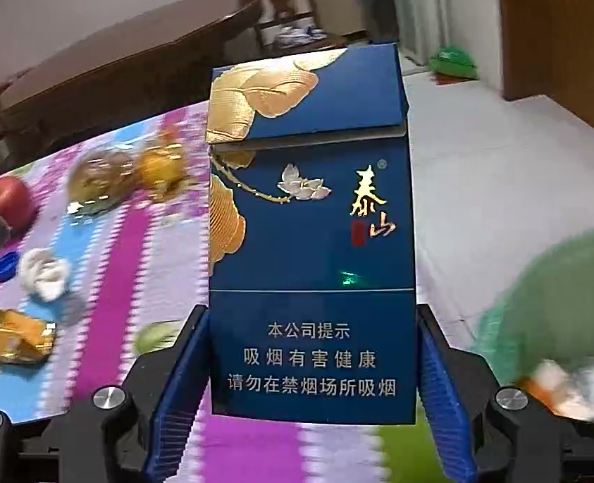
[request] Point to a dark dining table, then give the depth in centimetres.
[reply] (130, 68), 114.3 centimetres
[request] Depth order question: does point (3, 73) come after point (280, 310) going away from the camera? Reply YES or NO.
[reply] YES.
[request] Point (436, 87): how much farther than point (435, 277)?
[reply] About 99.4 centimetres.
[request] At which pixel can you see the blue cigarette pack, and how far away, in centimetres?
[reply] (311, 237), 10.6 centimetres
